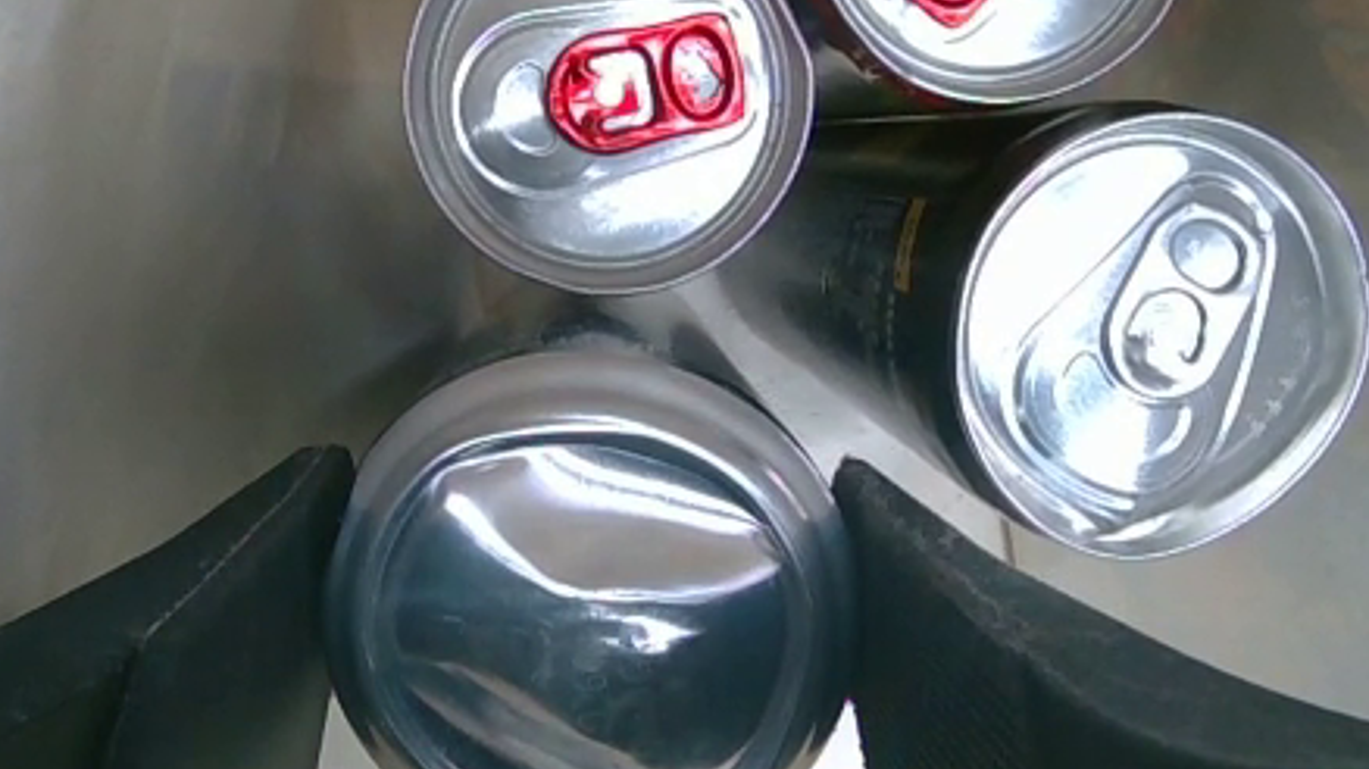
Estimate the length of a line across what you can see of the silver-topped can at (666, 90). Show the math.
Actual size: about 5.1 cm
Edges: (407, 90), (811, 90)
Apparent size = 811 - 407 = 404 px
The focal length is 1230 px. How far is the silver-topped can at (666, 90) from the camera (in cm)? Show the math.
Depth = focal length * actual size / apparent size = 1230 * 5.1 / 404 = 15.5 cm
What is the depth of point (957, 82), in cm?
15.7
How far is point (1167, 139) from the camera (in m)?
0.145
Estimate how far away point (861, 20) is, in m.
0.155
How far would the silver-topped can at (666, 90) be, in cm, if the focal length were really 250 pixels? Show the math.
Depth = focal length * actual size / apparent size = 250 * 5.1 / 404 = 3.2 cm
